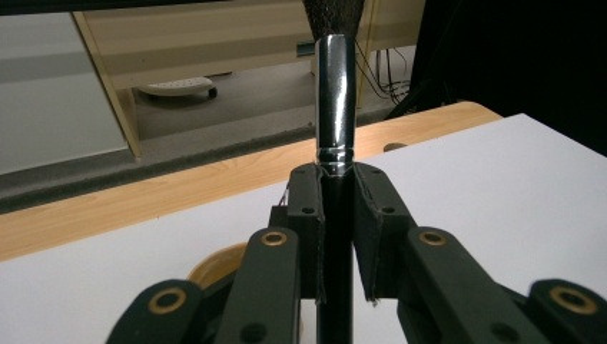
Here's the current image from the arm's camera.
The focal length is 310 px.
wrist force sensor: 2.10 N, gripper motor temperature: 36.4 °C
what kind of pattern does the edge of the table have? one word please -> woodgrain
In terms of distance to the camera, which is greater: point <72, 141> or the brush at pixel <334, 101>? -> Point <72, 141>.
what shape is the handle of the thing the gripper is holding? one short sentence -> it's a long, straight cylinder.
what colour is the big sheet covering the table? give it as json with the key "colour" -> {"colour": "white"}
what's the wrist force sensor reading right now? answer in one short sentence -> the wrist force sensor reads 2.10 N.
